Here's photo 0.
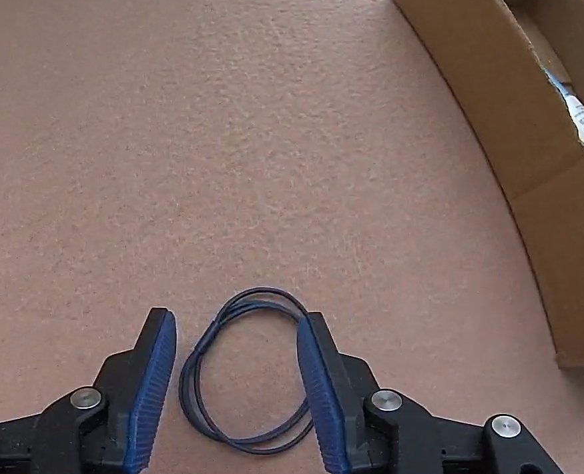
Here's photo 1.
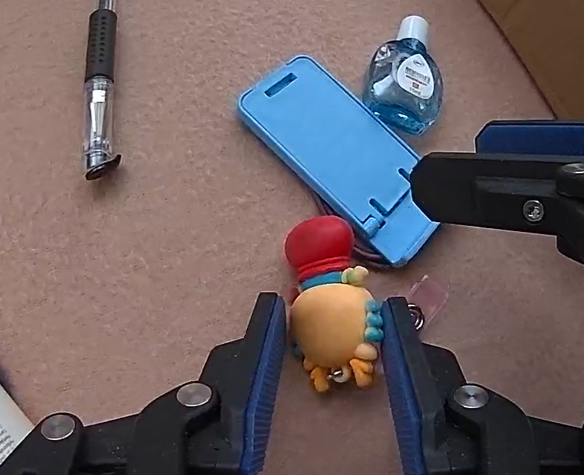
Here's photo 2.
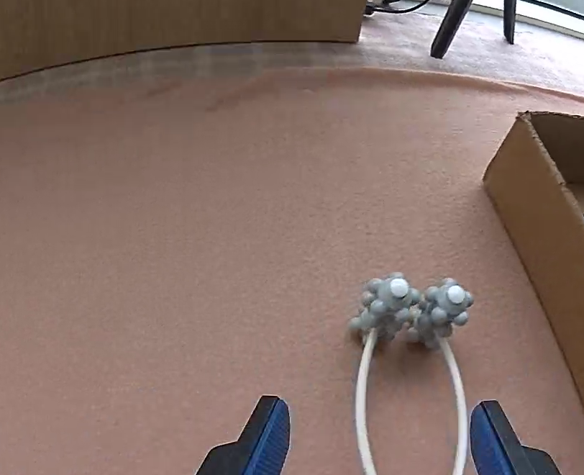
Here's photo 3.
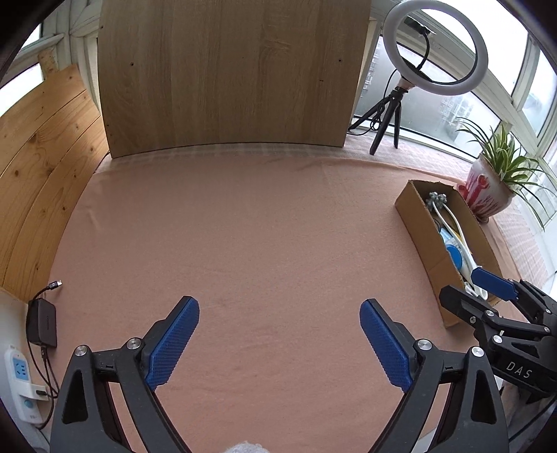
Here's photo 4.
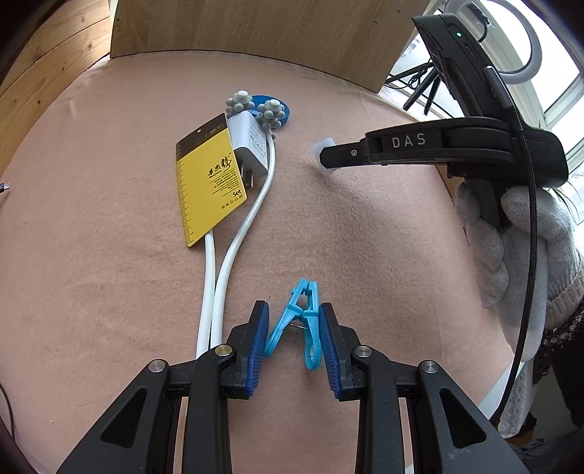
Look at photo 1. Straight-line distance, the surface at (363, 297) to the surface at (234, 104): 3.2 inches.
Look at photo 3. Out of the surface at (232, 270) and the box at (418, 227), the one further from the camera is the box at (418, 227).
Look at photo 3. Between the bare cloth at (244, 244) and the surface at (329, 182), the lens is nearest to the bare cloth at (244, 244).
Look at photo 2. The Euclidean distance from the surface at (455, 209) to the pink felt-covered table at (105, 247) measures 8.4 inches.
